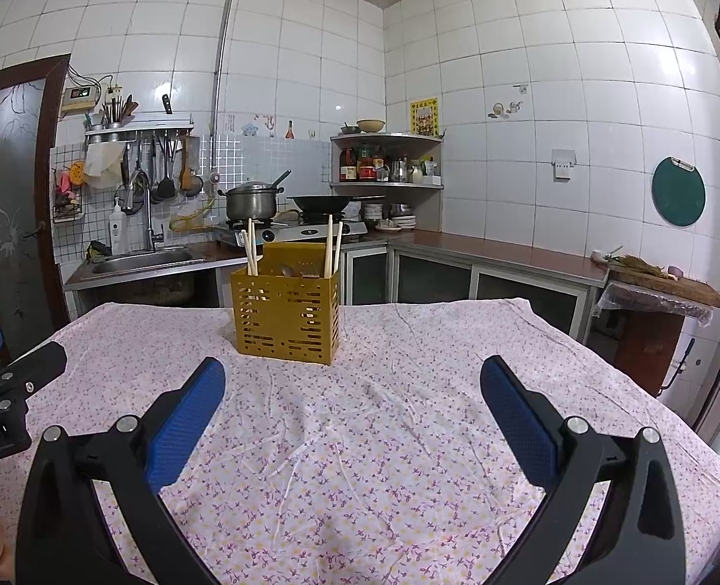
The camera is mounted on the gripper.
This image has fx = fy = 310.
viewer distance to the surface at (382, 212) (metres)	2.16
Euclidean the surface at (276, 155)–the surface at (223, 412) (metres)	1.72
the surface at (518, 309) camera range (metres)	0.63
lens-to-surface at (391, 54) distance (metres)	1.96
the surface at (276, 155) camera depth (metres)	1.70
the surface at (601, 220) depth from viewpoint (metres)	1.23
